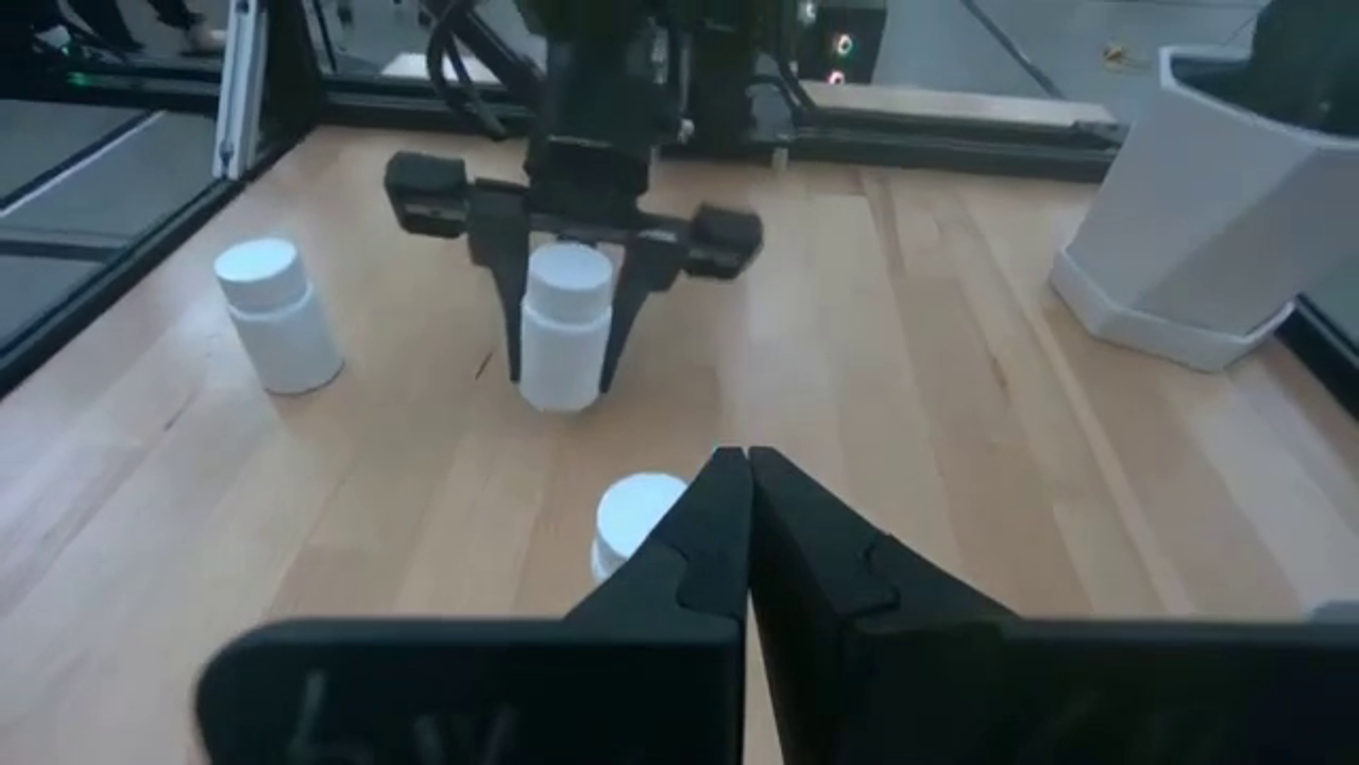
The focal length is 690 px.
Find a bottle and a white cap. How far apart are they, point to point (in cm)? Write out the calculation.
Bottle: at (568, 294), depth ≈ 28.3 cm
White cap: at (262, 273), depth ≈ 31.1 cm
Difference in the image plane ≈ 14.4 cm
Depth difference = 31.1 - 28.3 = 2.8 cm
Straight-line distance = √(difference in the image plane² + depth difference²) = √(14.4² + 2.8²) = 14.7 cm
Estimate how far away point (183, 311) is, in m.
0.398
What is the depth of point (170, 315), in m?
0.396
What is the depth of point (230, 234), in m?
0.462
